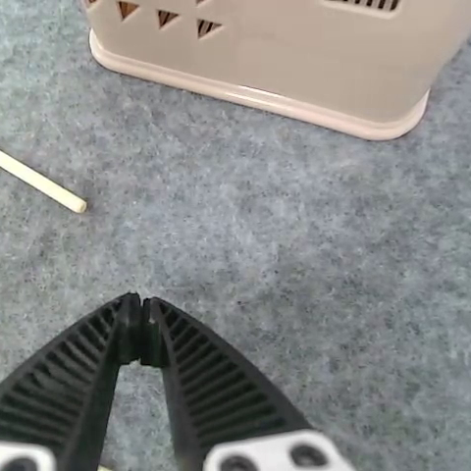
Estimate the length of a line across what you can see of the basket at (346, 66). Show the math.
Physical span ≈ 12.6 cm
Edge pixels: (113, 70), (439, 70)
Apparent span = 439 - 113 = 326 px
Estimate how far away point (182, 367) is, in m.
0.094
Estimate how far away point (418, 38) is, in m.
0.131
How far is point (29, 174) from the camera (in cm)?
18.2
